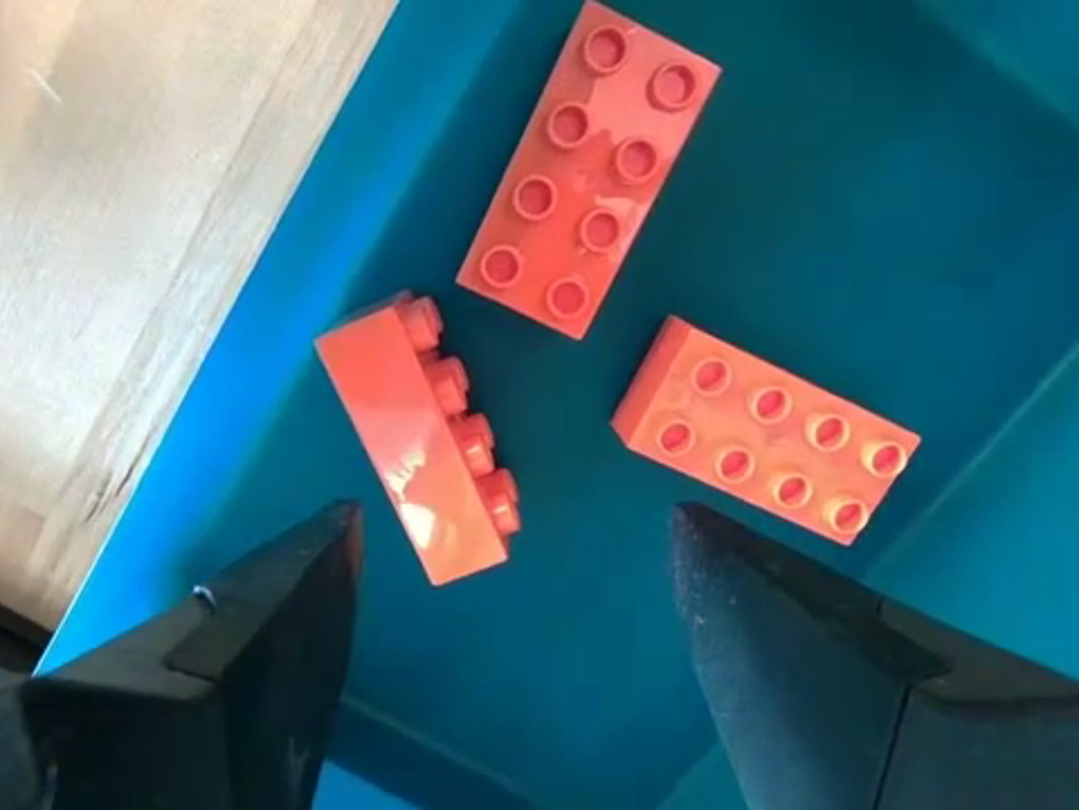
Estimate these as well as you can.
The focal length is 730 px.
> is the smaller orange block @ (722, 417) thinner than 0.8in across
No
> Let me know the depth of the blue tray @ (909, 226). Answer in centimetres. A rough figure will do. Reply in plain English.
The blue tray @ (909, 226) lies at roughly 18cm from the camera.
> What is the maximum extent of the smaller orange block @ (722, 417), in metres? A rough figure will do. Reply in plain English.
The length of the smaller orange block @ (722, 417) is about 0.06m.
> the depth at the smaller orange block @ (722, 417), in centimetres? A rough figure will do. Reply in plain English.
The distance from the camera to the smaller orange block @ (722, 417) is 17cm.
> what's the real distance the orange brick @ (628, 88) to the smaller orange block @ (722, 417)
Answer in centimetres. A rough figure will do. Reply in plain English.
From the orange brick @ (628, 88) to the smaller orange block @ (722, 417) it is 8cm.
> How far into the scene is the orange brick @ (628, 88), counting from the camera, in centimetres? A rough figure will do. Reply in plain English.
The distance between the lens and the orange brick @ (628, 88) is 15cm.
